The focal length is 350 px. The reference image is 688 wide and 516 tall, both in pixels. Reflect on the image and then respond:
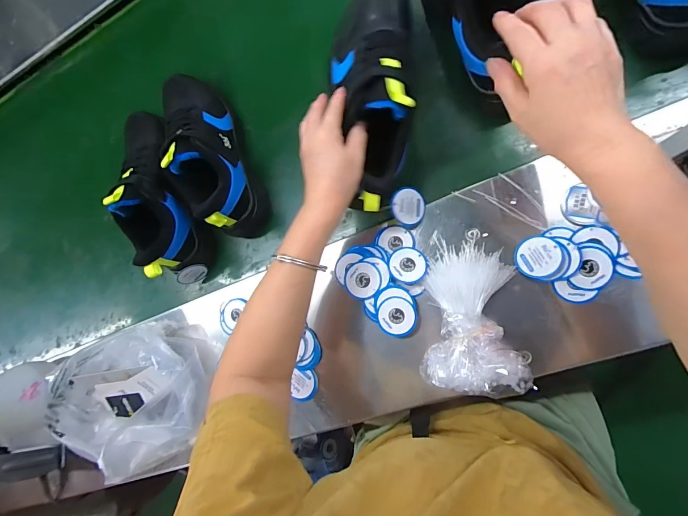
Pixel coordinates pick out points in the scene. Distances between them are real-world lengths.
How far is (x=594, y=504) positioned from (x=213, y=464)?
29.1 cm

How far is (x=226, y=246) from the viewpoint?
0.566 m

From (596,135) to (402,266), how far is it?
0.786 ft

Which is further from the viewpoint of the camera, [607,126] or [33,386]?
[33,386]

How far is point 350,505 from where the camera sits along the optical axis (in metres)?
0.259

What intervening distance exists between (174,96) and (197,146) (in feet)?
0.415

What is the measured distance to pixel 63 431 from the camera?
491 millimetres

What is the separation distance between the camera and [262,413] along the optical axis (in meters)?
0.323

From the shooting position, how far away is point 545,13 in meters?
0.278

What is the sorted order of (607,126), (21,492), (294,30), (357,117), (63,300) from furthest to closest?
(21,492), (63,300), (294,30), (357,117), (607,126)

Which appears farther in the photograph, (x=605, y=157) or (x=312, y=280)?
(x=312, y=280)

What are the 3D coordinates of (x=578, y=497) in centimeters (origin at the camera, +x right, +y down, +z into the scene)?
(17.8, 18.2, 26.5)

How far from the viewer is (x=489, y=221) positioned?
16.91 inches

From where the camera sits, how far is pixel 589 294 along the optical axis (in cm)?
39.1

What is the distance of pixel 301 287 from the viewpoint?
1.267 feet

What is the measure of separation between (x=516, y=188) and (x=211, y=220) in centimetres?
39.0

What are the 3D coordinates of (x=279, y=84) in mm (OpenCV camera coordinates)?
(-104, -280, 562)

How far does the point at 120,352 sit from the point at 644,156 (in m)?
0.644

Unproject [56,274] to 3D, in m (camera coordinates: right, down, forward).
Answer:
(-0.552, 0.031, 0.666)

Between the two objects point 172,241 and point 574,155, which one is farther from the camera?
point 172,241

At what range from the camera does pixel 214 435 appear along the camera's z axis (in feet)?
0.980

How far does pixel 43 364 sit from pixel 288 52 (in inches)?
26.20

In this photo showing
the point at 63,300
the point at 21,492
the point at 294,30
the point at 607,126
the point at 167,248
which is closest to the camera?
the point at 607,126
